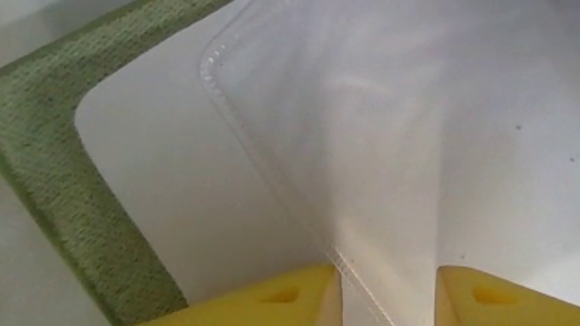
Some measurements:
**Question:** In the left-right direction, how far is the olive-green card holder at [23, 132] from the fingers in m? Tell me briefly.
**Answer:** 0.048 m to the left, approximately.

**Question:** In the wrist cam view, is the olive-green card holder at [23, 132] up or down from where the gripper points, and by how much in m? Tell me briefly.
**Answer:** Move 0.030 m up.

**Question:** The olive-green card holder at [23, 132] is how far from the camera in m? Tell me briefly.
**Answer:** Roughly 0.079 m from the viewpoint.

